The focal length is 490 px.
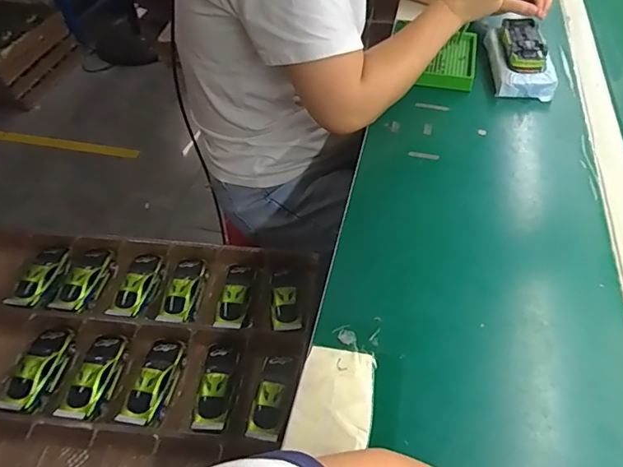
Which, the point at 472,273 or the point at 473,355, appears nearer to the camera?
the point at 473,355

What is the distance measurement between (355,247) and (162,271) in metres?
0.411

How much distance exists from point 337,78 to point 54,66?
211.6 centimetres

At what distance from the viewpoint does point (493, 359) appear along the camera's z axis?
0.454 metres

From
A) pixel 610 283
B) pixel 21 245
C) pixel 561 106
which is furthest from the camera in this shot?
pixel 21 245

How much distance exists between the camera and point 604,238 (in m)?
0.534

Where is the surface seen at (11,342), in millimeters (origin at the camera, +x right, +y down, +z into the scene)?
(-448, 163, 756)

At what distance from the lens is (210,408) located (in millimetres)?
668

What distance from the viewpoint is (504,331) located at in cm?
47.0

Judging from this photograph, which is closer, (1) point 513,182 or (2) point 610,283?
(2) point 610,283

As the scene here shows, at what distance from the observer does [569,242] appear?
1.758 feet

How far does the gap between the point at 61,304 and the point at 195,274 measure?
0.693ft

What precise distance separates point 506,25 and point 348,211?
44.3cm

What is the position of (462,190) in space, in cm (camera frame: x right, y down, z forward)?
(18.5, -5.3, 59.8)

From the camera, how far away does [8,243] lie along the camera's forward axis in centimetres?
97.4

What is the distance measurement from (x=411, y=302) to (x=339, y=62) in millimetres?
317

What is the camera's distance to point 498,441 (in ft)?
1.348

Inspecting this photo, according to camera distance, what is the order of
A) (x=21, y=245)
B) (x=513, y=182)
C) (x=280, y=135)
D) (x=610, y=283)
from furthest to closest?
(x=21, y=245) → (x=280, y=135) → (x=513, y=182) → (x=610, y=283)

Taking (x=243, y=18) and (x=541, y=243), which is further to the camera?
(x=243, y=18)

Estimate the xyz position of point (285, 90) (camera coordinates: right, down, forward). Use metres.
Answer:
(-0.040, -0.217, 0.751)

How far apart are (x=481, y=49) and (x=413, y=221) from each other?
36.9cm

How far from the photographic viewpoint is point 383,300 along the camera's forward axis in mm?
495

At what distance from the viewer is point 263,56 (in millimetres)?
638
